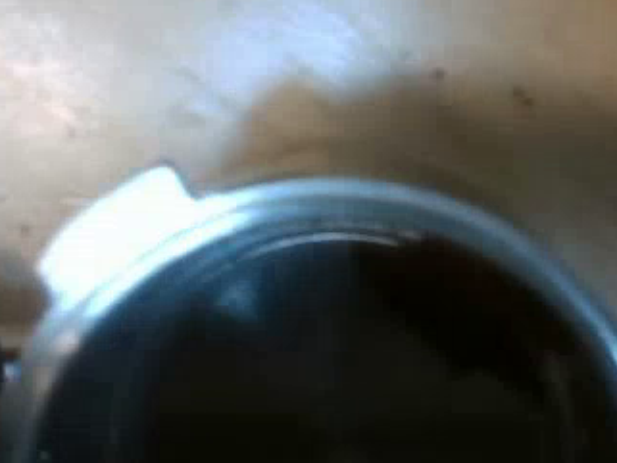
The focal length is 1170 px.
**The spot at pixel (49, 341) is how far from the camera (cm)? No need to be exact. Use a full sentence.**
Seen from the camera, the spot at pixel (49, 341) lies at a depth of 10cm.

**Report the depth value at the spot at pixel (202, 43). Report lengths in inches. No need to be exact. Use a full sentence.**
The distance from the camera to the spot at pixel (202, 43) is 5in.

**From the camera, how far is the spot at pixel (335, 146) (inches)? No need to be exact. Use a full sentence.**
In camera coordinates, the spot at pixel (335, 146) has a depth of 5in.

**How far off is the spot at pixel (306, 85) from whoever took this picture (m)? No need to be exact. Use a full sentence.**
Seen from the camera, the spot at pixel (306, 85) lies at a depth of 0.13m.

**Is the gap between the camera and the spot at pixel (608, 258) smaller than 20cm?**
Yes.

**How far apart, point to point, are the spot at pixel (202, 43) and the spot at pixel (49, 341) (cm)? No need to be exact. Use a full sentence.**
The Euclidean distance from the spot at pixel (202, 43) to the spot at pixel (49, 341) measures 5cm.

